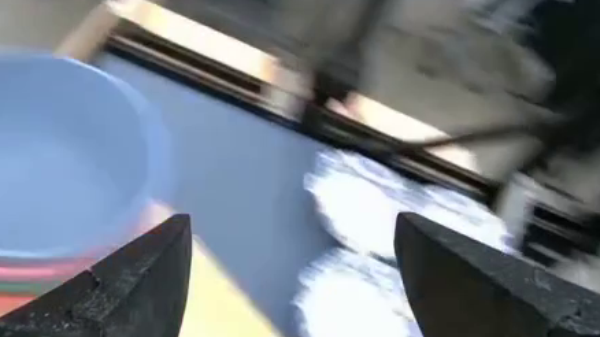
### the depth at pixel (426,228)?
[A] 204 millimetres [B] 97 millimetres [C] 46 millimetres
B

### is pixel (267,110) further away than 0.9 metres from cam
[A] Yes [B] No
B

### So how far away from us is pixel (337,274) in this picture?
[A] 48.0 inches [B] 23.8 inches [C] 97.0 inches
B

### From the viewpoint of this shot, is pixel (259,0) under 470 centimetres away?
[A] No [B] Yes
B

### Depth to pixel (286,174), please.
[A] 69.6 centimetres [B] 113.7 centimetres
A

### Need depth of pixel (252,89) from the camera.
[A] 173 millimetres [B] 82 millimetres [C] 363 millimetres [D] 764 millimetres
D

